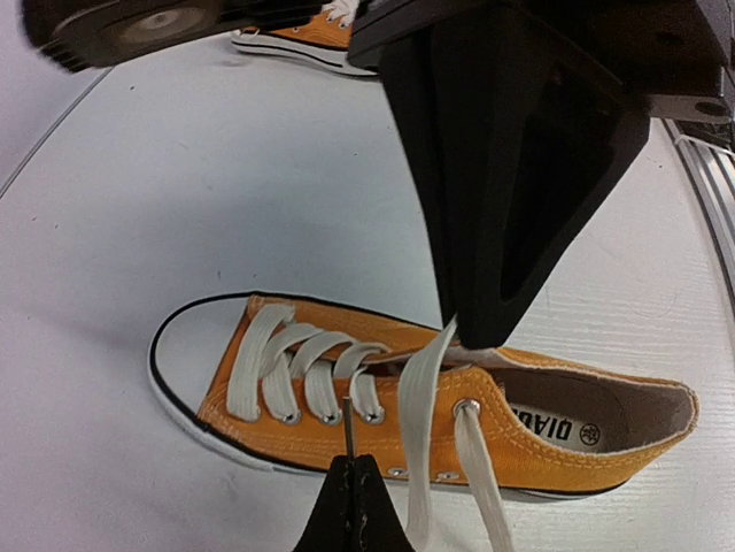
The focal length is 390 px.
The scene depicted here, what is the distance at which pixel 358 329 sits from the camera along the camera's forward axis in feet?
0.566

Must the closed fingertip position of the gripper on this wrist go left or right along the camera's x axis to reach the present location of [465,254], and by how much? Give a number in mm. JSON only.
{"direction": "right", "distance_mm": 24}

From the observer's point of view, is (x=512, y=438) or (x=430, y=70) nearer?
(x=430, y=70)

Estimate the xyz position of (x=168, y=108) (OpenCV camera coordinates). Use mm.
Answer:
(-196, -166, 351)

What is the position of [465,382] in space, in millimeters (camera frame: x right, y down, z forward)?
(37, 39, 126)

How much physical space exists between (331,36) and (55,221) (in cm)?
30.9

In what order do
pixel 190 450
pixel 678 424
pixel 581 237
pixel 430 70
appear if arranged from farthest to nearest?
pixel 581 237
pixel 190 450
pixel 678 424
pixel 430 70

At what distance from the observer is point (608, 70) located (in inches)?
2.65

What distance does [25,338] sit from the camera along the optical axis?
216 millimetres

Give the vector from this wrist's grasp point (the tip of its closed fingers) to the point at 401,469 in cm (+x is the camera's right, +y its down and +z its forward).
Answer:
(1.7, 2.8, 4.8)

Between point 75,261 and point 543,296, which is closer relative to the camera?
point 543,296

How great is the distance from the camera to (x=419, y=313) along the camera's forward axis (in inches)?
8.57

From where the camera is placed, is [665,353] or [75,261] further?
[75,261]

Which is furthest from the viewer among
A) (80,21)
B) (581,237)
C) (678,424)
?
(581,237)

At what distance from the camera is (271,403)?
14.2 cm

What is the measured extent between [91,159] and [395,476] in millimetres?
384

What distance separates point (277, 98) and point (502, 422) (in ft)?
1.081

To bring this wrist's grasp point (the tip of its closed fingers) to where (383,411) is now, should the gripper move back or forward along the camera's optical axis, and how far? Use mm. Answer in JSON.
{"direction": "forward", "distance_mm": 44}

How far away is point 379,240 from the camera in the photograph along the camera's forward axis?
9.65 inches

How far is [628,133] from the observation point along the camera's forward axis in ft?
0.261

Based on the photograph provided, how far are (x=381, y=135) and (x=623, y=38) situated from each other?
249 mm

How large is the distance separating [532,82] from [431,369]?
7.1 cm

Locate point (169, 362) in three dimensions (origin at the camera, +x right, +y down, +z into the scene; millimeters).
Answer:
(-86, 43, 161)

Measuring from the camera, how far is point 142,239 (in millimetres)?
257

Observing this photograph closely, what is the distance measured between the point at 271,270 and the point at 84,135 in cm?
31.3

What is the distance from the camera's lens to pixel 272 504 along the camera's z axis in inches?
6.49

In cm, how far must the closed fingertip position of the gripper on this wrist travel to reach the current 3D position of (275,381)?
6.1
